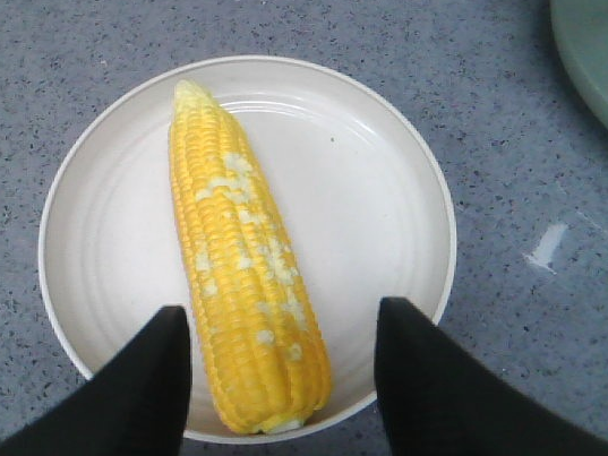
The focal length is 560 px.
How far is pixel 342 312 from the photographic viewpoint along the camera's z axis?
0.860 feet

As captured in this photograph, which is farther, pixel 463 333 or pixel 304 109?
pixel 304 109

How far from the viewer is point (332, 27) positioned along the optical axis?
340mm

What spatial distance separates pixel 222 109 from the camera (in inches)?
10.73

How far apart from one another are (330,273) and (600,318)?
5.05 inches

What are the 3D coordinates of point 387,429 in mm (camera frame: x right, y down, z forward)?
(17, 40, 115)

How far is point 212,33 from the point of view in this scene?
1.101ft

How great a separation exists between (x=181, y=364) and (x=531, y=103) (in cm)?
28.0

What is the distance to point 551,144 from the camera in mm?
310

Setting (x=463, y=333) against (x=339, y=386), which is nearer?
(x=339, y=386)

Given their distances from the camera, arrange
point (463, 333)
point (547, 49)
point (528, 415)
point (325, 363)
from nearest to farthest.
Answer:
1. point (528, 415)
2. point (325, 363)
3. point (463, 333)
4. point (547, 49)

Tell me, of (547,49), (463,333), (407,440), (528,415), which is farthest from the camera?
(547,49)

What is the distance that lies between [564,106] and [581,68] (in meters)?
0.032

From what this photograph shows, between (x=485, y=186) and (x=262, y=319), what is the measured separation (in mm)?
153

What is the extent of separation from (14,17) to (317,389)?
0.295 meters

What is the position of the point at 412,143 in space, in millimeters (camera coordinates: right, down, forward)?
(53, -42, 273)

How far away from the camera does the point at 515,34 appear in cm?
34.0

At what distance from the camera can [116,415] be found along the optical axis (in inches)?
2.93

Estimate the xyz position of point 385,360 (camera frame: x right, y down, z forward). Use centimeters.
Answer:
(1.6, 2.6, 11.4)

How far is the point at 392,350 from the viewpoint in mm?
109

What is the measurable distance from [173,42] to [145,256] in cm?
14.2

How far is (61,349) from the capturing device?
0.260m

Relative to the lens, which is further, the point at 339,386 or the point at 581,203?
the point at 581,203
